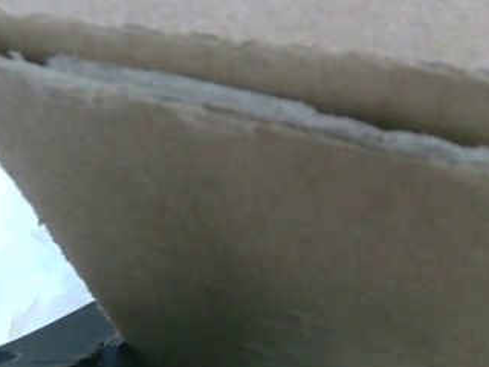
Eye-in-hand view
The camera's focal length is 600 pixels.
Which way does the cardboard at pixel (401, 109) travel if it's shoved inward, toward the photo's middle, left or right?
Left
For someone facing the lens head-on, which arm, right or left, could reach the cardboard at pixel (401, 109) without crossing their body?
Left
